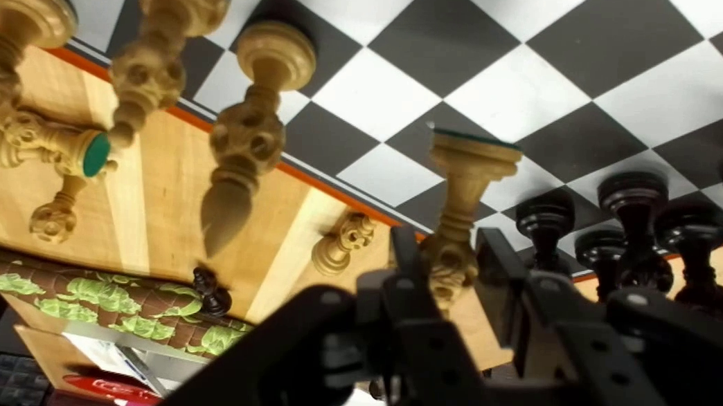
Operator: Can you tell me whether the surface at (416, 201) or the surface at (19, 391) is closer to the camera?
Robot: That's the surface at (416, 201).
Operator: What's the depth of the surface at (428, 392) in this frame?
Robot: 0.083 meters from the camera.
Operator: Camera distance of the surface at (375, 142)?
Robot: Depth: 0.235 meters.
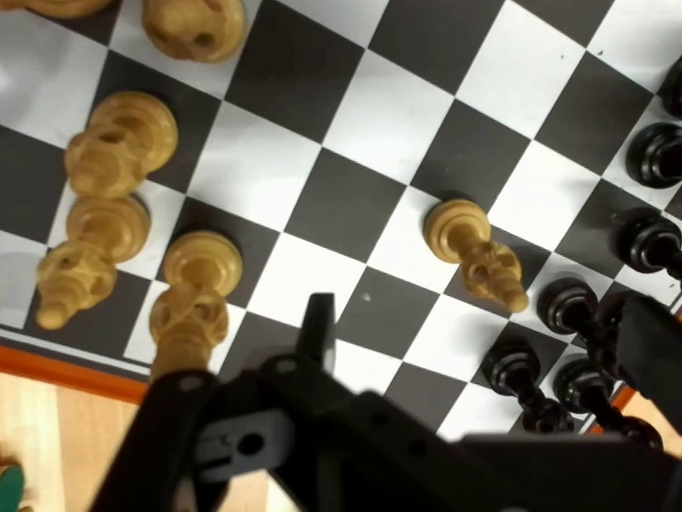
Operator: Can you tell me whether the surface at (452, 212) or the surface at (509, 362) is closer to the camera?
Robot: That's the surface at (452, 212).
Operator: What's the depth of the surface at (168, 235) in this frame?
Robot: 0.213 meters from the camera.
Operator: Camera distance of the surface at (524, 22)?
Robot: Depth: 0.194 meters.
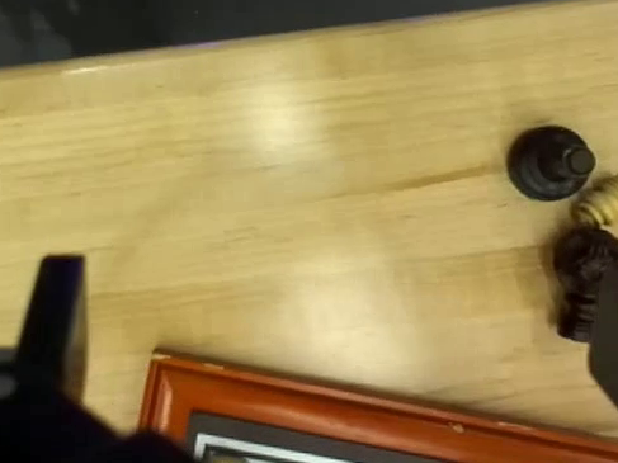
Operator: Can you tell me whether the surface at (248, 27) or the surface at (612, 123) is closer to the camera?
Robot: That's the surface at (612, 123).
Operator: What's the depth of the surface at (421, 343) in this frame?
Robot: 0.403 meters from the camera.
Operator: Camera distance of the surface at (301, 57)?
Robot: Depth: 0.397 meters.
